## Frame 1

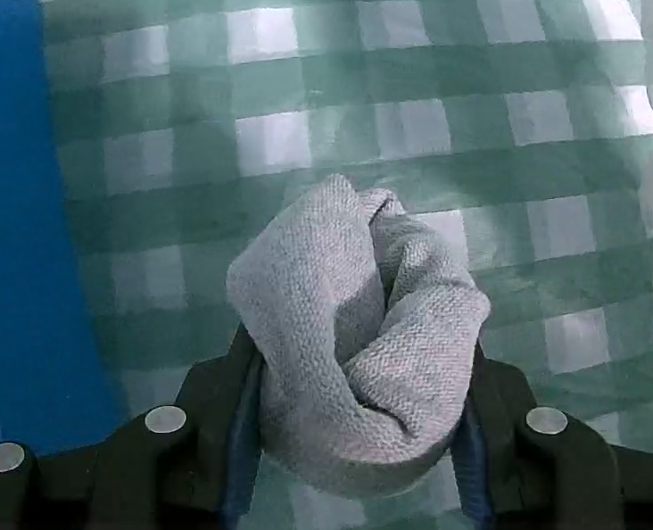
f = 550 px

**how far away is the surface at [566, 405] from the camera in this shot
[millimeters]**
About 256 millimeters.

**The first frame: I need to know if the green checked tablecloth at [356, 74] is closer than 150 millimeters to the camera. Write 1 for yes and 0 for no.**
0

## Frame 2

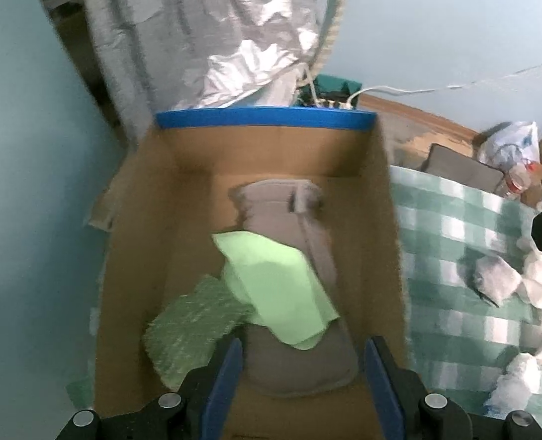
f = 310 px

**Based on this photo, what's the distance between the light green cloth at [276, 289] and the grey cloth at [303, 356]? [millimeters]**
Approximately 66 millimeters.

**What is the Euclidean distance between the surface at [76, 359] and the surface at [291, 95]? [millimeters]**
1137 millimeters

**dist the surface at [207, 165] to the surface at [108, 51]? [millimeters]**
approx 183 millimeters

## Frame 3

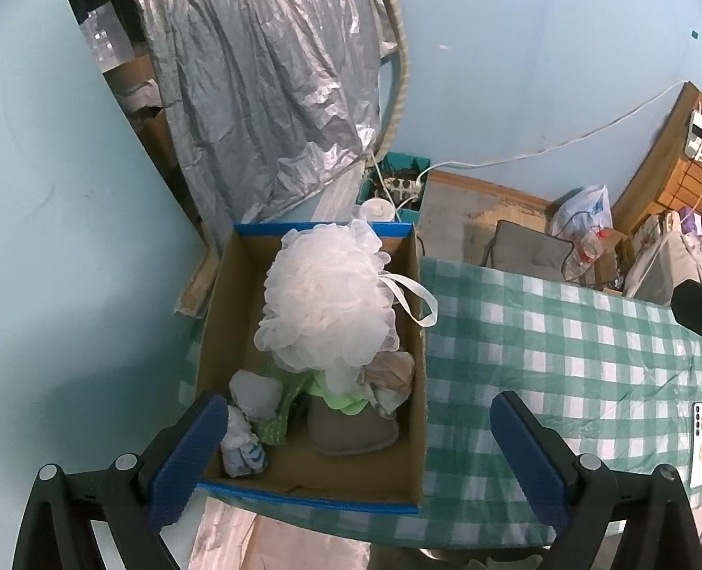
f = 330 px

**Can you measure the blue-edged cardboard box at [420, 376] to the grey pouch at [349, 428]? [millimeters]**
I get 112 millimeters.

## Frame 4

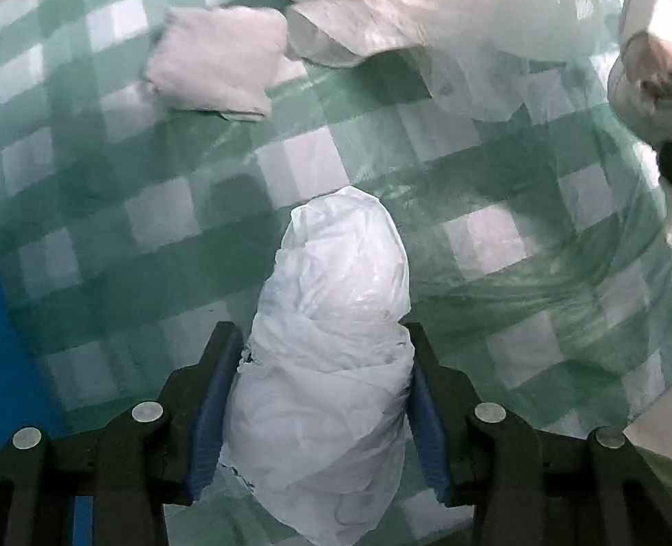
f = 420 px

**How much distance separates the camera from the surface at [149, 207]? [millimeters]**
Roughly 179 millimeters from the viewpoint.

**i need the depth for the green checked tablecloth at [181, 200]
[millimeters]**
180 millimeters or so.

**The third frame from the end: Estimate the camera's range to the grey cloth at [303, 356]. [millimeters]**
Maybe 251 millimeters.

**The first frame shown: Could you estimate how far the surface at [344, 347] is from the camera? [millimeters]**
Around 96 millimeters.

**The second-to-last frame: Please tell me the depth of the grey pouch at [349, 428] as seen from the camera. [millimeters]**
340 millimeters or so.

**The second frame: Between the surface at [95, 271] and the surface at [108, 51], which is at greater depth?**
The surface at [95, 271] is farther.

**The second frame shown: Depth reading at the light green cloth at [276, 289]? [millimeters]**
That's 257 millimeters.

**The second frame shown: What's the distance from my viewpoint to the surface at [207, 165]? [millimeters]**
360 millimeters.

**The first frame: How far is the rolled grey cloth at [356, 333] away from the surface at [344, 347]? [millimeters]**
Looks like 4 millimeters.

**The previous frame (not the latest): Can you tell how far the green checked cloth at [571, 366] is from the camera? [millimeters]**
Roughly 376 millimeters from the viewpoint.

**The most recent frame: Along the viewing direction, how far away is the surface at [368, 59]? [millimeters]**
That's 189 millimeters.

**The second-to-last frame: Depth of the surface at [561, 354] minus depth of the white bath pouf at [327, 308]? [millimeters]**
Close to 102 millimeters.

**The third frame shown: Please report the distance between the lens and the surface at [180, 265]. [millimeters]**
Somewhere near 408 millimeters.

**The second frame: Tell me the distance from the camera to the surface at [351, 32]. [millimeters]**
1047 millimeters, roughly.

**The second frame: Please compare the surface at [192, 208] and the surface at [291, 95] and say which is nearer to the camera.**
The surface at [192, 208] is in front.

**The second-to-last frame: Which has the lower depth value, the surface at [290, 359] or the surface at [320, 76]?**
It looks like the surface at [290, 359] is nearer.

